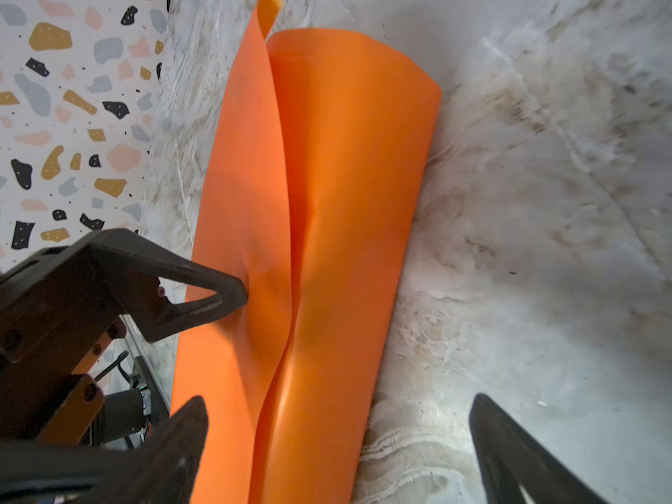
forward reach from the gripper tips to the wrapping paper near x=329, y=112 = 70 mm
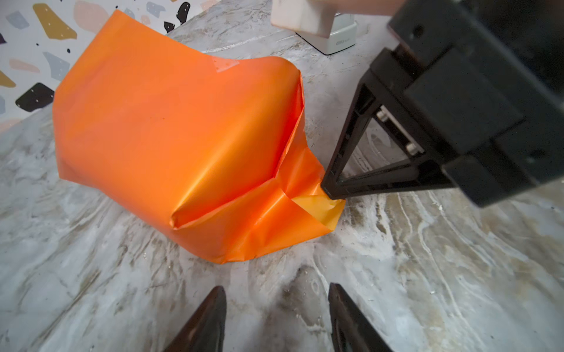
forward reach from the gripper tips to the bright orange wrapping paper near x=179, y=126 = 66 mm
